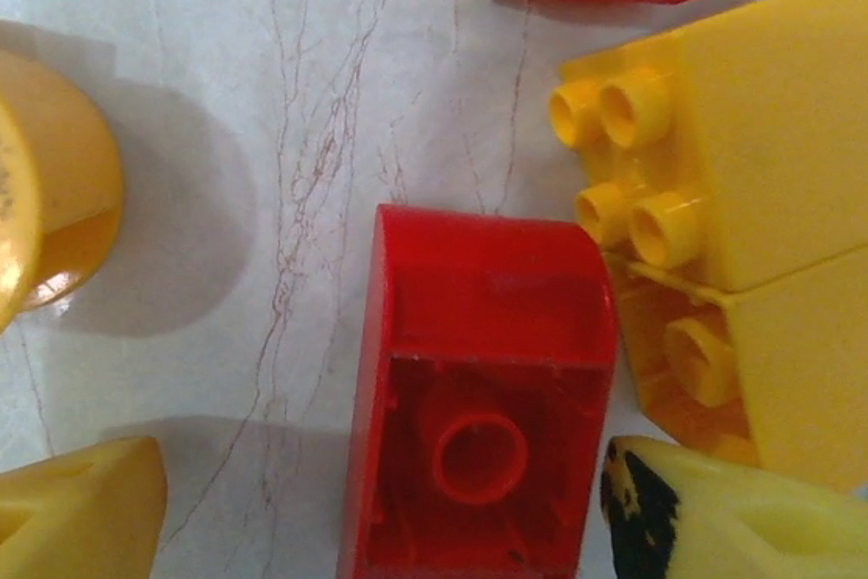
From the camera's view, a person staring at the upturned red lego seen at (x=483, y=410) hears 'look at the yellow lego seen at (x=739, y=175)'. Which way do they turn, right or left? right
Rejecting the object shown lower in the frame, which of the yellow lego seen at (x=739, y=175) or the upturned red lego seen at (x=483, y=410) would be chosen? the yellow lego
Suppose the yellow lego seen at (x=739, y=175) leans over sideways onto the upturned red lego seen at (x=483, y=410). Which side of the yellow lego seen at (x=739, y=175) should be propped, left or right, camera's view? left
